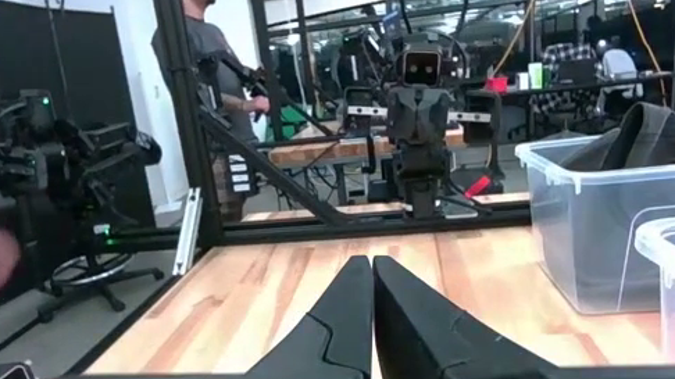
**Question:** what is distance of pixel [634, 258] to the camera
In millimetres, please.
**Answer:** 431

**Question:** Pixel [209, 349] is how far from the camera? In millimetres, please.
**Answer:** 465

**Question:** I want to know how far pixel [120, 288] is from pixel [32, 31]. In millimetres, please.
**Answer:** 1603

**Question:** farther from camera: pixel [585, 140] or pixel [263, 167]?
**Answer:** pixel [263, 167]

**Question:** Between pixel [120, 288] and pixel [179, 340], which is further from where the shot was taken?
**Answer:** pixel [120, 288]

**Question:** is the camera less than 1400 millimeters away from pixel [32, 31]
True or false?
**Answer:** False

